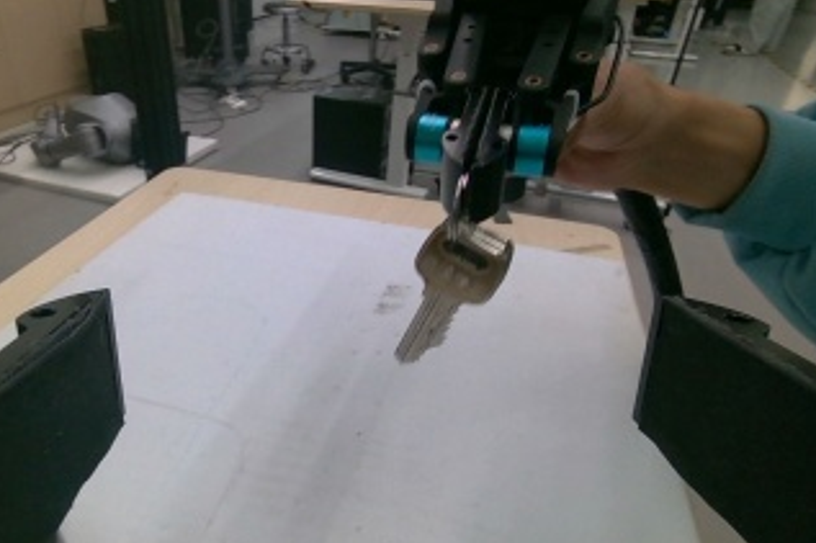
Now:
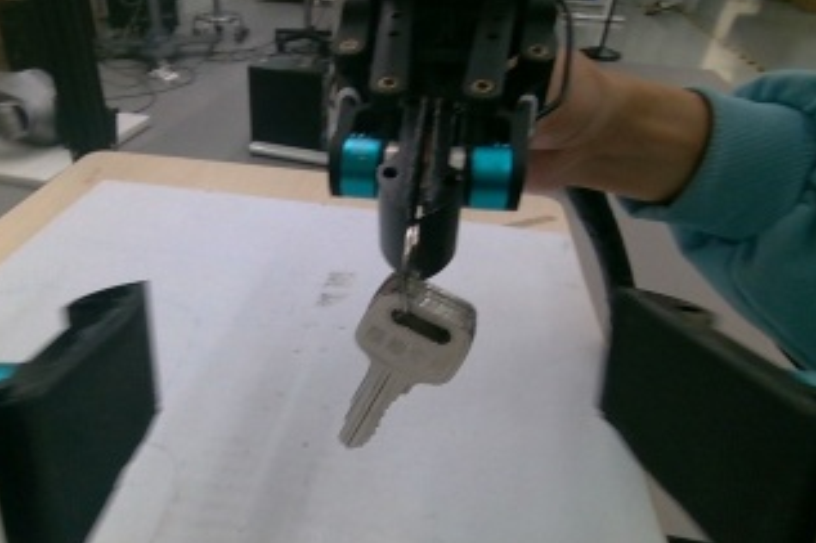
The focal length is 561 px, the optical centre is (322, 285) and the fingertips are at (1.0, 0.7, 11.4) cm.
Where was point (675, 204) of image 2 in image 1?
[728, 212]
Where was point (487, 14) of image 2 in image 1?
[546, 27]
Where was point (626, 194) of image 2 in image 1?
[680, 200]
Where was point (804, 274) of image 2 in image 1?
out of view
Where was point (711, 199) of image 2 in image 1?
[765, 209]
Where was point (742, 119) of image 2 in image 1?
[799, 135]
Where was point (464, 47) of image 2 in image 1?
[524, 53]
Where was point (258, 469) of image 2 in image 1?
[315, 451]
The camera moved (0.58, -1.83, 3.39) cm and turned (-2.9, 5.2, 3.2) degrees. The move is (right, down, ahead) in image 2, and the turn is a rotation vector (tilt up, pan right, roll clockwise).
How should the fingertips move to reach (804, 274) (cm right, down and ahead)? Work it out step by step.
In image 1: out of view, so can't triangulate
Estimated depth: about 24.6 cm
Right of the camera: about 21.4 cm
Down from the camera: about -0.5 cm
From the fingertips = (right, down, depth) - fingertips = (21.4, -0.5, 24.6) - (1.0, 0.7, 11.4) = (20.4, -1.2, 13.2) cm
Between the fingers? no
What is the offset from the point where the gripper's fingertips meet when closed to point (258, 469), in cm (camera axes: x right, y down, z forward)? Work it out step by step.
In image 1: (315, 451)
Lens distortion: small
With the camera's turn undone = (315, 451) rotated by (2.9, -5.2, -3.2) degrees = (273, 423)
Disparity in y = 423 - 469 = -46 px
Pixels from centre = 423 - 285 = 138 px
Depth = (focal length * move down - pixels from centre * move ahead) / disparity = (561 * (-1.83) - 138 * 3.39) / (-46) = (-1026.63 - 467.82) / (-46) = -1494.45 / (-46) = 32.5 cm
Right of the camera = (x - centre x) * depth / focal length = (258 - 322) * 32.5 / 561 = -3.7 cm
Down from the camera = (y - centre y) * depth / focal length = (469 - 285) * 32.5 / 561 = 10.7 cm
From the fingertips = (right, down, depth) - fingertips = (-3.7, 10.7, 32.5) - (1.0, 0.7, 11.4) = (-4.7, 10.0, 21.1) cm
Between the fingers? no
